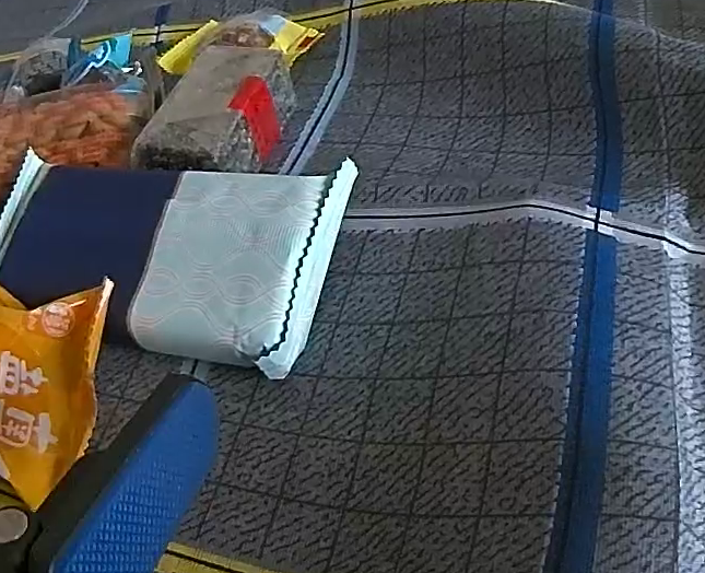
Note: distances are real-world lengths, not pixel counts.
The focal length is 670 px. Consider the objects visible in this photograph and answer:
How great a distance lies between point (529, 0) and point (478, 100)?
4.4 cm

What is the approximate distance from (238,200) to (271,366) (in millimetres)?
49

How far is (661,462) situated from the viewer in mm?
135

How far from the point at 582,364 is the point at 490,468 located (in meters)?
0.035

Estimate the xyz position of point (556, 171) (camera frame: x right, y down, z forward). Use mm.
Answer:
(63, -36, 201)

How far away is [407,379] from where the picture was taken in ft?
0.546

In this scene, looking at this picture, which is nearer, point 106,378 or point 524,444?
point 524,444

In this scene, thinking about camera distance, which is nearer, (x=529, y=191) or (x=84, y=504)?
(x=84, y=504)

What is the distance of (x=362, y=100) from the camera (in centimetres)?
24.7

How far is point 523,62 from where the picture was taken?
224 millimetres

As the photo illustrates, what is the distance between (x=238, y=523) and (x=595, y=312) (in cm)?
10.3

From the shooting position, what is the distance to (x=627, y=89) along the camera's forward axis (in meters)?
0.199

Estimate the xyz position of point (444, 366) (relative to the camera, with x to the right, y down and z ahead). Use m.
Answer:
(0.022, 0.020, 0.166)

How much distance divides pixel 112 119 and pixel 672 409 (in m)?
0.213

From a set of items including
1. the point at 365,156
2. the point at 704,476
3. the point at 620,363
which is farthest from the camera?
the point at 365,156

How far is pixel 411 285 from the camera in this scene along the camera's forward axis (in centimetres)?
18.5

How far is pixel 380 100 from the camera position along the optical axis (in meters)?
0.244

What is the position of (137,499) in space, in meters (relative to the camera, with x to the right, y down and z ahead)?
(-0.031, 0.030, 0.089)

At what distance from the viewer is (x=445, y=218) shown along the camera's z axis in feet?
0.652

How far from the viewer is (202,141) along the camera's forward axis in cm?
20.7

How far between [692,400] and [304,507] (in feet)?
0.307

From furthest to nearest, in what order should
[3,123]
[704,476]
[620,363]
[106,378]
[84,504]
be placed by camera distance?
1. [3,123]
2. [106,378]
3. [620,363]
4. [704,476]
5. [84,504]
